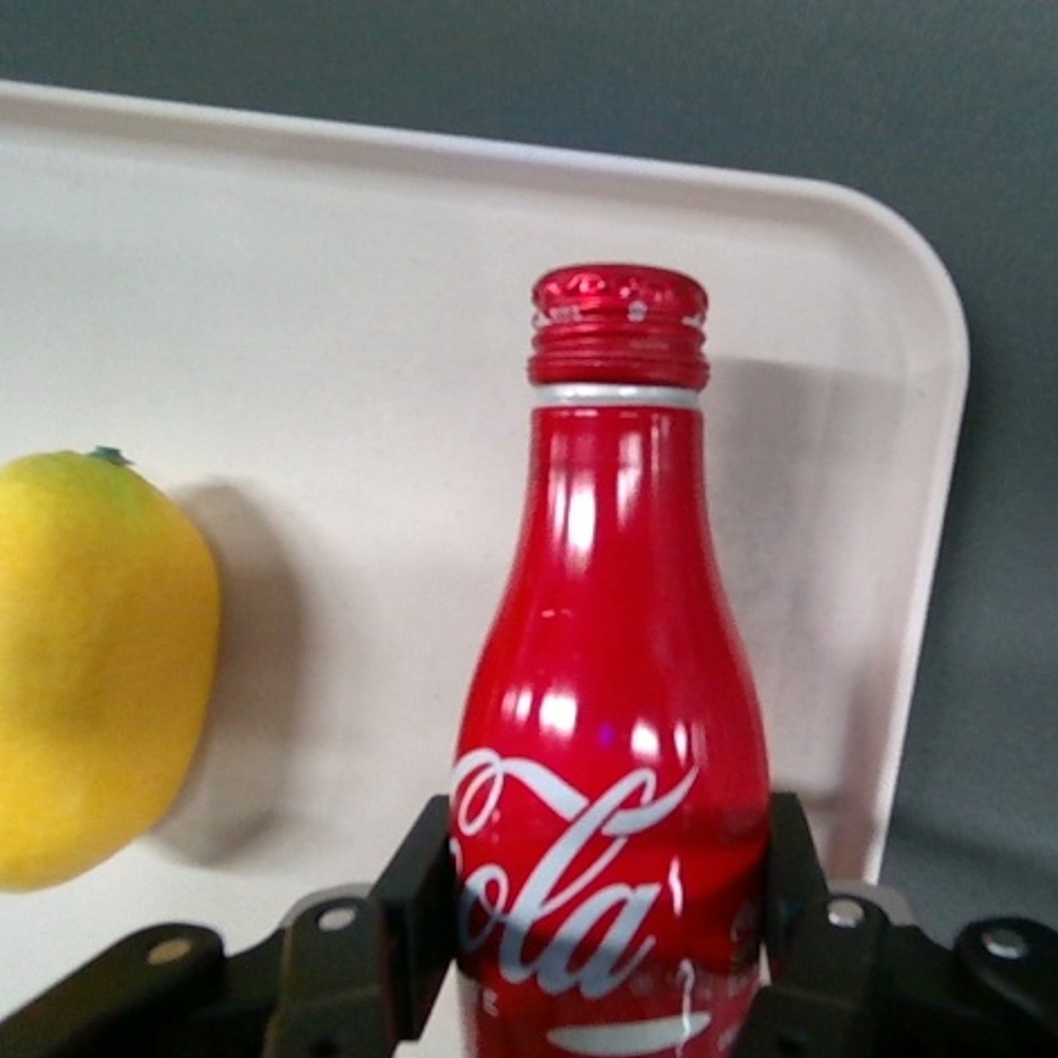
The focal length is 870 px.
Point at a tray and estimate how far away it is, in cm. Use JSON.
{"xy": [266, 304], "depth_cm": 19.5}
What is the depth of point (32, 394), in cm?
20.0
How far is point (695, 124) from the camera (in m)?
0.190
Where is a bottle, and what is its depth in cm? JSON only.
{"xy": [609, 773], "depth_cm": 11.8}
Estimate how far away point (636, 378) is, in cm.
12.7
